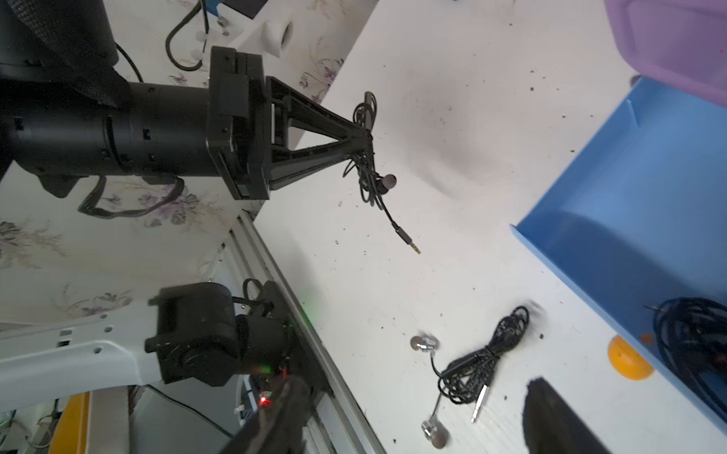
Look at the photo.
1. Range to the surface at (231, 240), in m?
0.692 metres
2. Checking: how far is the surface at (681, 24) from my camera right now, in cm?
12.7 centimetres
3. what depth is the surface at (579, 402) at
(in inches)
8.8 inches
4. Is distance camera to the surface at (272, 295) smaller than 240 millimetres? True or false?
False
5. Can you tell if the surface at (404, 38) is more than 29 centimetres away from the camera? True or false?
True
